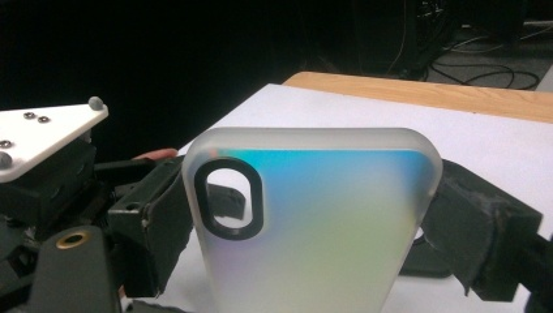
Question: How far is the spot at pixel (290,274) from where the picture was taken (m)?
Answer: about 0.088 metres

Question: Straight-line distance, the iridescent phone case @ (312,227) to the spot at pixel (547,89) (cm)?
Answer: about 160.9 centimetres

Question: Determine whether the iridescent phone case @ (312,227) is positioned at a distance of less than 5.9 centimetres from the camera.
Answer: no

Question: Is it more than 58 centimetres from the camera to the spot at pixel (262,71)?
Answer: yes

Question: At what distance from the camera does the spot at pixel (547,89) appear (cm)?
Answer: about 118.5 centimetres

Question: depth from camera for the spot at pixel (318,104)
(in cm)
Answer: about 49.5 centimetres

